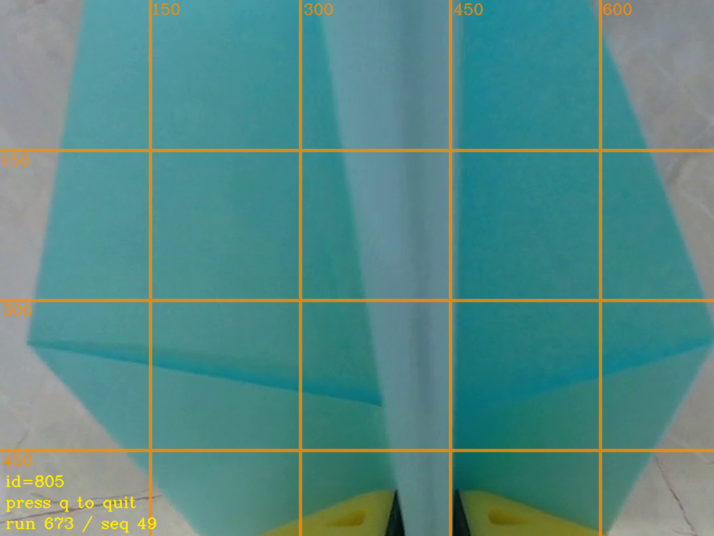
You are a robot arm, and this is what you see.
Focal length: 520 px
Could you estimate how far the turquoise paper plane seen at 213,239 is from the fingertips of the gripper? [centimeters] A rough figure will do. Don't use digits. six centimetres
